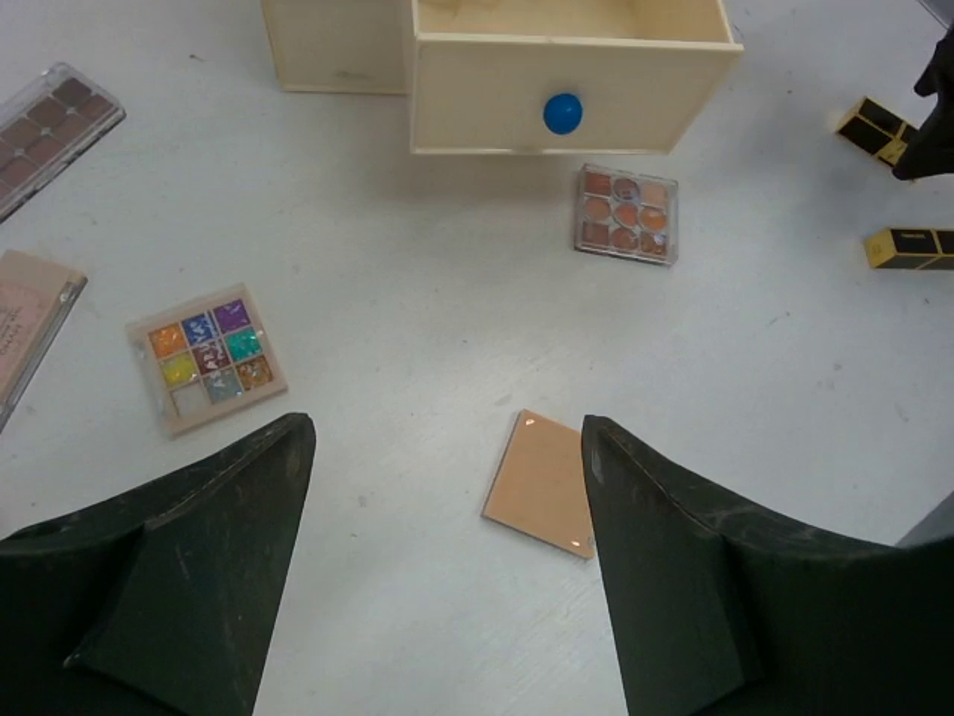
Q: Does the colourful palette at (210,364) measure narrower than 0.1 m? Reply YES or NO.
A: YES
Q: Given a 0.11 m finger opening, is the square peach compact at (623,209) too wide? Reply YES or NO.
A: NO
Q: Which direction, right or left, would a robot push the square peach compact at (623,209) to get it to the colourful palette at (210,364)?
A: left
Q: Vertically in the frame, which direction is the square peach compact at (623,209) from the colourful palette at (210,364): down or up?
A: up
